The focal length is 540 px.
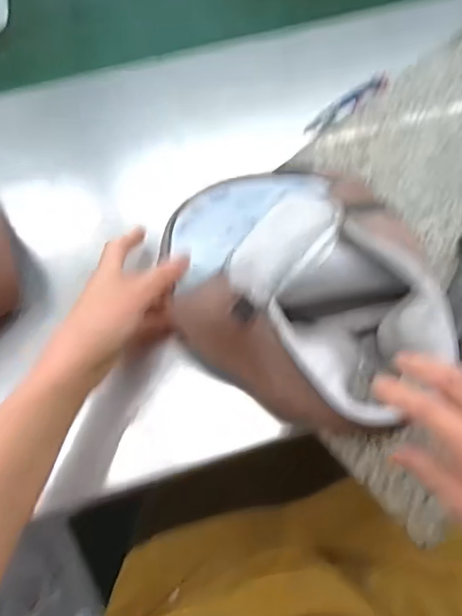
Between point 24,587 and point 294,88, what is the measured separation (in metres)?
0.888

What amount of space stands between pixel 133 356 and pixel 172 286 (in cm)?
10.3

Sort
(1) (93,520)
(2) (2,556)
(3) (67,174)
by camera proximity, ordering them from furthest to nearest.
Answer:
(1) (93,520) → (3) (67,174) → (2) (2,556)

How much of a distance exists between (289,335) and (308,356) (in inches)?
0.76

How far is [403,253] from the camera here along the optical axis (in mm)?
350

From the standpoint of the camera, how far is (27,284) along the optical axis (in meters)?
0.474

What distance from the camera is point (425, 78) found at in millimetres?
512

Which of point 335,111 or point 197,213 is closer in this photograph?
point 197,213

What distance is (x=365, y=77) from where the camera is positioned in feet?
1.710

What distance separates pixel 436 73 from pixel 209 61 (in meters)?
0.225

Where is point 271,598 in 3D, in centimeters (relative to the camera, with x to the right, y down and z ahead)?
(3.5, 24.7, 47.7)

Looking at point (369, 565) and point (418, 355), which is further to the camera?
point (369, 565)

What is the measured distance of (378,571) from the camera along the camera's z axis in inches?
20.69

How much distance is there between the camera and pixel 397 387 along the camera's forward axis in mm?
313

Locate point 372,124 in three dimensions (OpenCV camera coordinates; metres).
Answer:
(0.133, -0.173, 0.496)

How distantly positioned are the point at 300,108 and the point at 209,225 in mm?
174

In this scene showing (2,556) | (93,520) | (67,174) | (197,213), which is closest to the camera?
(2,556)

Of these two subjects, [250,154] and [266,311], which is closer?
[266,311]

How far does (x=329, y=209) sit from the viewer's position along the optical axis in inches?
14.92

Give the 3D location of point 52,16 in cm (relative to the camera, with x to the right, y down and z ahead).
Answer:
(-22.8, -37.6, 68.7)

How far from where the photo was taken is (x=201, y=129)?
0.532 metres

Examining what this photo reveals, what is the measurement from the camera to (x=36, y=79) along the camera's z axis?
592mm
